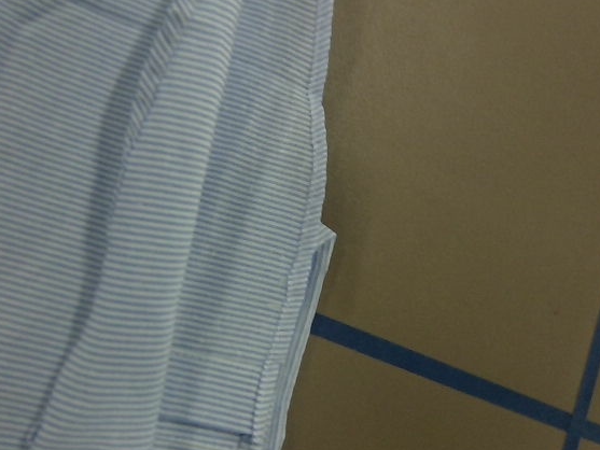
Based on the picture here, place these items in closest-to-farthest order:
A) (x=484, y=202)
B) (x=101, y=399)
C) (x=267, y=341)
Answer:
(x=101, y=399) < (x=267, y=341) < (x=484, y=202)

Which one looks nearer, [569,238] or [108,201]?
[108,201]

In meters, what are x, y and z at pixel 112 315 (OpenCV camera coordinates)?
(-0.069, 0.034, 0.185)

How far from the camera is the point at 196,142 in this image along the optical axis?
0.637 feet

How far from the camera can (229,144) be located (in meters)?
0.21

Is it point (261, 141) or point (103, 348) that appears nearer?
point (103, 348)

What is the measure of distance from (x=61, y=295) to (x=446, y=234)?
175 millimetres

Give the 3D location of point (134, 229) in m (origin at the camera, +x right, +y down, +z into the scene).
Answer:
(-0.062, 0.002, 0.188)

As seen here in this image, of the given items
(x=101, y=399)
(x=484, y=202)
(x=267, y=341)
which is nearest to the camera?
(x=101, y=399)

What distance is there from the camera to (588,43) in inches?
11.25

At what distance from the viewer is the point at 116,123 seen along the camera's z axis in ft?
0.64

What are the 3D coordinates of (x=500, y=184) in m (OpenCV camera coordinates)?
(0.105, -0.021, 0.261)

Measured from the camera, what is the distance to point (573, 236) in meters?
0.27

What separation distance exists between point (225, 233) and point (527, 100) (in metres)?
0.18

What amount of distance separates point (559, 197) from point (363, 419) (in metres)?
0.16

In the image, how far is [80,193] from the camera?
18.9 centimetres

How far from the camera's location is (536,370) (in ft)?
0.86

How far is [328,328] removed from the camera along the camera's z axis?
0.746 feet

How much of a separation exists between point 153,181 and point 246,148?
1.67 inches

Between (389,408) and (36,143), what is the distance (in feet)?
0.62

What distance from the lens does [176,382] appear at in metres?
0.20

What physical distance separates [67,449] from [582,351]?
0.838 ft
